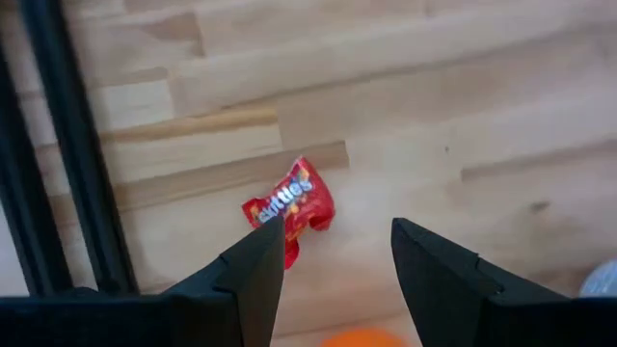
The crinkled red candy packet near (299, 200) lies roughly 13.9 cm from the fingertips.
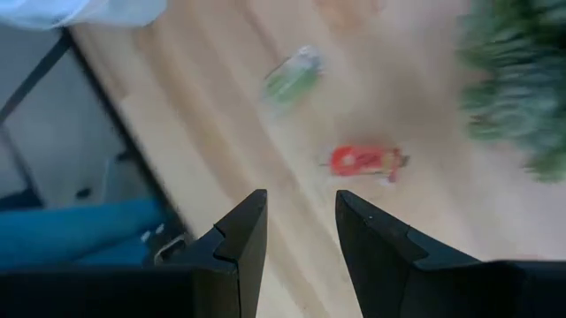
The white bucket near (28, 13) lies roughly 23.4 cm from the fingertips.
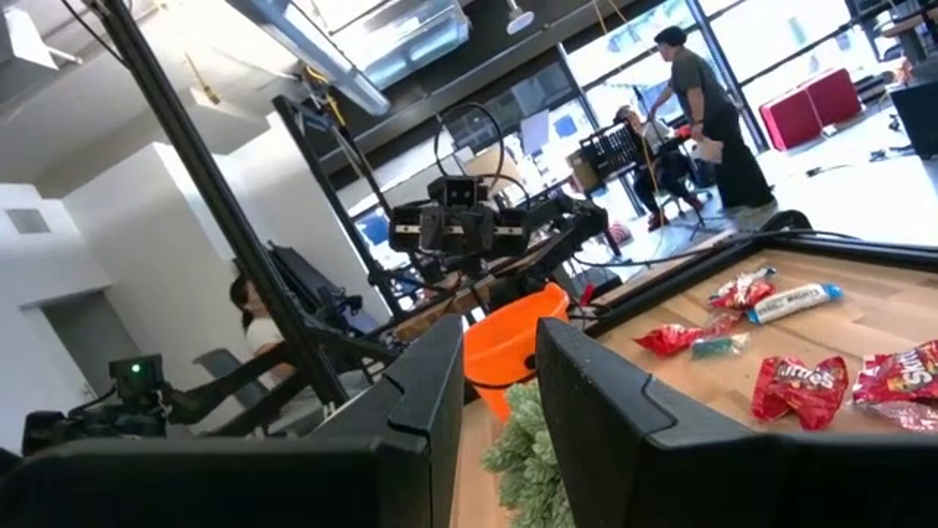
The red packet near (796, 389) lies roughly 37.8 cm from the fingertips.
